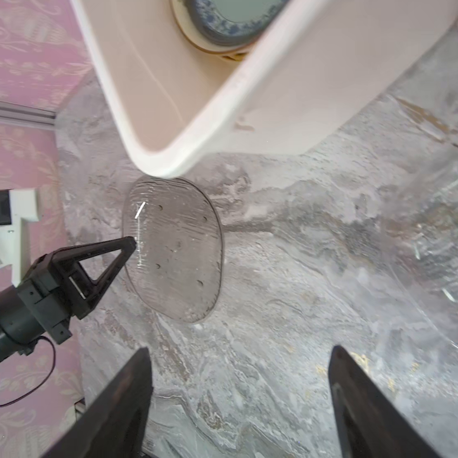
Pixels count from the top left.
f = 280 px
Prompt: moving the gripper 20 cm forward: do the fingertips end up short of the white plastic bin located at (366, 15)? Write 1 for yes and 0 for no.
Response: 0

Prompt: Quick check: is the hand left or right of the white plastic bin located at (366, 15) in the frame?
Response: left

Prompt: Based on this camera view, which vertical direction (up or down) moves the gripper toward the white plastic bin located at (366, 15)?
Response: up

